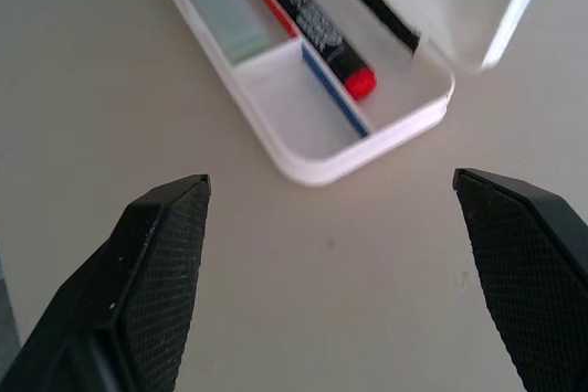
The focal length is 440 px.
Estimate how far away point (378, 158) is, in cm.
19.8
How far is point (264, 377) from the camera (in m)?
0.150
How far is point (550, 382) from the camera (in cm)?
6.6
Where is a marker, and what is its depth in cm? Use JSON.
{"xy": [340, 56], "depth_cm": 20.1}
